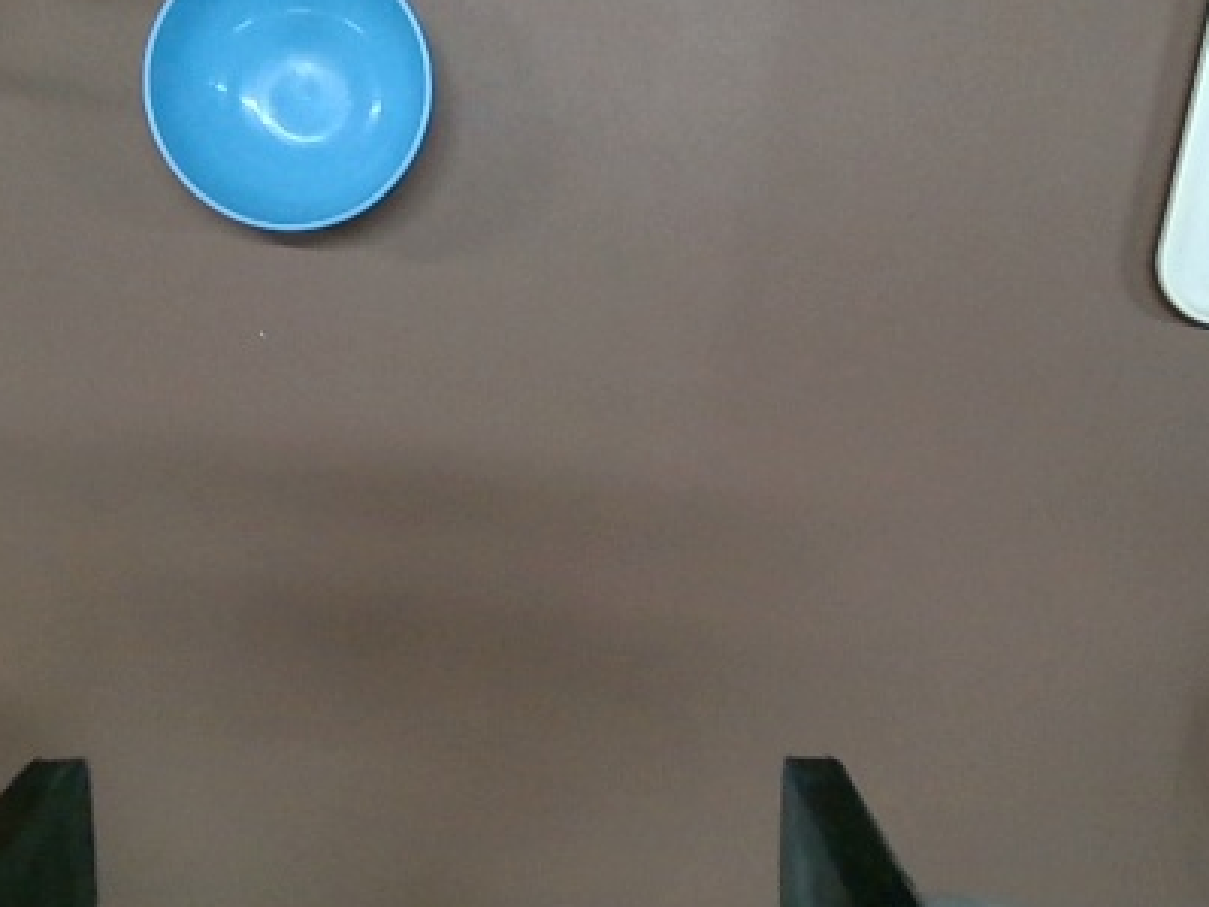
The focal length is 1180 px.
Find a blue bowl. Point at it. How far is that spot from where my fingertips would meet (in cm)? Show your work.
Where the fingertips would meet: at (441, 786), depth ≈ 16.4 cm
Blue bowl: at (288, 86), depth ≈ 57.9 cm
Ahead = object depth − fingertip depth = 57.9 − 16.4 = 41.5 cm
Right of the fingertips ≈ -10.1 cm
Down from the fingertips ≈ -18.9 cm
Distance = √(ahead² + right² + down²) = √(41.5² + (-10.1)² + (-18.9)²) = 46.7 cm
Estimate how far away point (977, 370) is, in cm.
61.0
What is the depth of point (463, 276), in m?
0.60
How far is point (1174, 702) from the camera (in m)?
0.63
